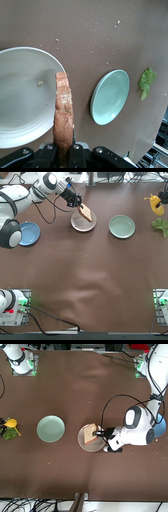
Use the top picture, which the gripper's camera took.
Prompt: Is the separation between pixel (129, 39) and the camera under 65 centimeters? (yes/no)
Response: Yes.

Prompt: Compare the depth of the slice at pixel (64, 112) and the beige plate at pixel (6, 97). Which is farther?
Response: The beige plate.

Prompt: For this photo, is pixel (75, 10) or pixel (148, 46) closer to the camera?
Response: Pixel (75, 10).

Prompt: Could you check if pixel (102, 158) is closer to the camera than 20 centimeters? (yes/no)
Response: Yes.

